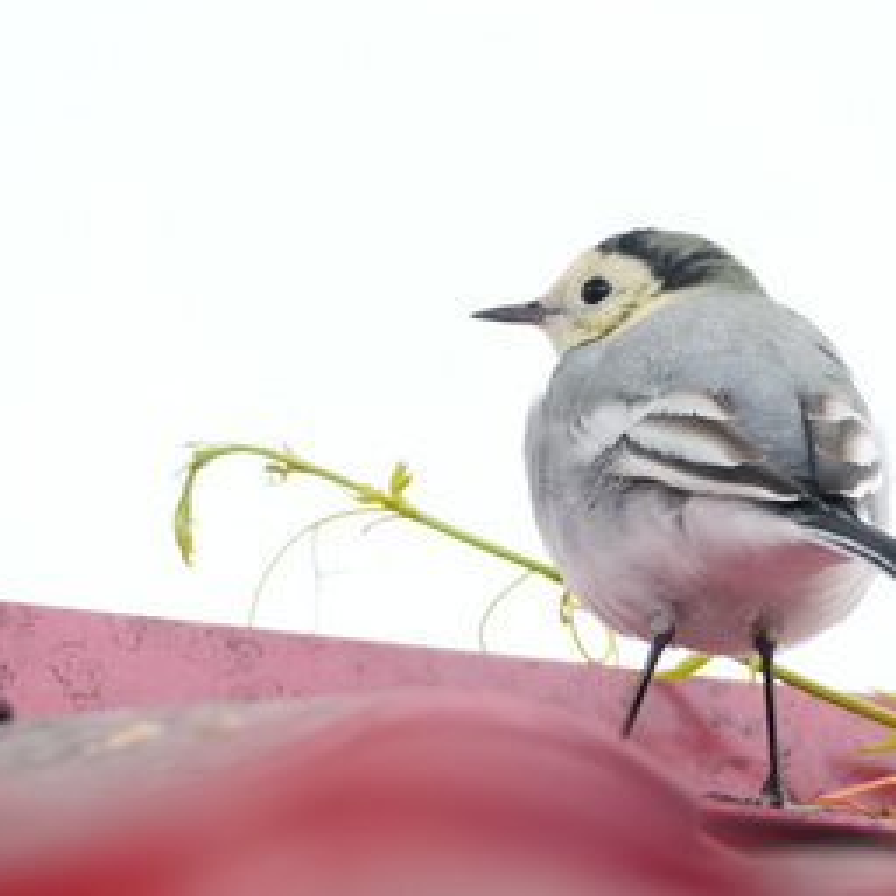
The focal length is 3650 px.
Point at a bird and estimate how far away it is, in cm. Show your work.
Pixel: (705, 460)
Opposite edges: (600, 243), (789, 803)
Span in pixels = √((789 − 600)² + (803 − 243)²) = 591 px
True span ≈ 8.3 cm
Distance = focal length × true span / span in pixels = 3650 × 8.3 / 591 = 51.3 cm
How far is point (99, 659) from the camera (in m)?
0.451
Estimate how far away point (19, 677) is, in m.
0.445
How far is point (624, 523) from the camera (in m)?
0.512
